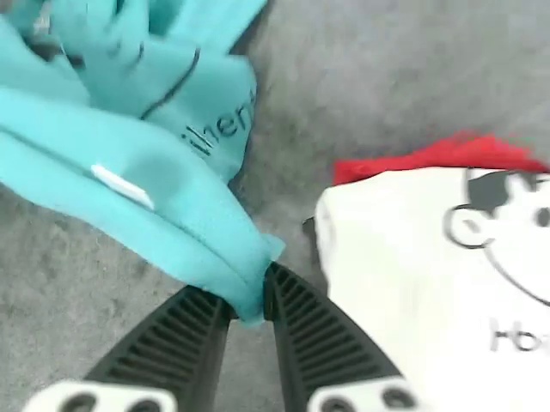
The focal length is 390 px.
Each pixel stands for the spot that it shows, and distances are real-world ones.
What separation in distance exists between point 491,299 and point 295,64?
0.19 metres

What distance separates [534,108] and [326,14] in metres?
0.17

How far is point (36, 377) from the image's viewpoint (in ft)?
0.80

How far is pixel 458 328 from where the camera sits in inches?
8.48

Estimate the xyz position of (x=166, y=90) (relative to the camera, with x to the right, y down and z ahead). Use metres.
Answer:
(-0.070, -0.069, 0.232)

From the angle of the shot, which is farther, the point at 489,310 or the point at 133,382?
the point at 489,310

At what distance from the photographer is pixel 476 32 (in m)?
0.28

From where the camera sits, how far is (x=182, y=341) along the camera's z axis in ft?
0.31

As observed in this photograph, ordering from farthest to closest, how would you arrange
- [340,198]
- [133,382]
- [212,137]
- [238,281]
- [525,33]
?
[525,33] → [212,137] → [340,198] → [238,281] → [133,382]

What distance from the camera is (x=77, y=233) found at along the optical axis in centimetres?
24.6

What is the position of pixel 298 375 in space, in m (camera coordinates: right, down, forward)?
(0.003, 0.037, 0.085)

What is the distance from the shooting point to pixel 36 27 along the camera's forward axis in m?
0.23

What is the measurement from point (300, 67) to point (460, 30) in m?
0.12

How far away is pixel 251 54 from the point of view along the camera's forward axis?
260mm

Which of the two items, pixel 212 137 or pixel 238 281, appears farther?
pixel 212 137

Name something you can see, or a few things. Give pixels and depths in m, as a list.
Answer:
- white shirt [412,274]: 0.211 m
- red shirt [430,159]: 0.243 m

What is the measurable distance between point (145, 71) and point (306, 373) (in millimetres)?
205

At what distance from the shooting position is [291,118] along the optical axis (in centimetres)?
26.5
